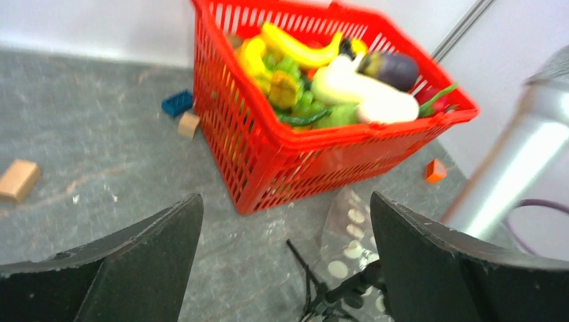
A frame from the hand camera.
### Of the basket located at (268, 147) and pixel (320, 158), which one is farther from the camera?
Pixel (320, 158)

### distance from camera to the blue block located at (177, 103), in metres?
Approximately 0.553 metres

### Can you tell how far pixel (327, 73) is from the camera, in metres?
Approximately 0.459 metres

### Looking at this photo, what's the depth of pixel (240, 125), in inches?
Approximately 14.8 inches

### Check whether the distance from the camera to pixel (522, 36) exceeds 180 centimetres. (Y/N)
N

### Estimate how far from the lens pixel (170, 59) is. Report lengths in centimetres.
Approximately 64.2 centimetres

